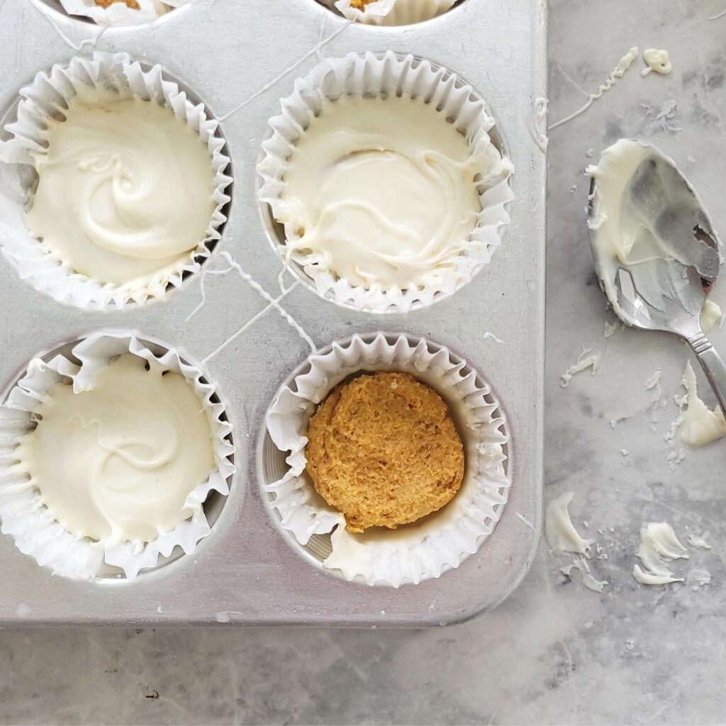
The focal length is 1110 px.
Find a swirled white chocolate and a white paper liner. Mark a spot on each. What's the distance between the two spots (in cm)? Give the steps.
Swirled white chocolate: at (381, 191), depth ≈ 30.6 cm
White paper liner: at (386, 84), depth ≈ 30.3 cm
Offset in the image plane ≈ 2.9 cm
Depth offset = 30.6 - 30.3 = 0.3 cm
Distance = sqrt(offset in the image plane^2 + depth offset^2) = sqrt(2.9^2 + 0.3^2) = 2.9 cm
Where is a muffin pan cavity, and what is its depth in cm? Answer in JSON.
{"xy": [412, 170], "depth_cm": 30.7}
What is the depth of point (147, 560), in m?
0.299
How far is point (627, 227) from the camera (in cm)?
32.5
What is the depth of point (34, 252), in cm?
30.7
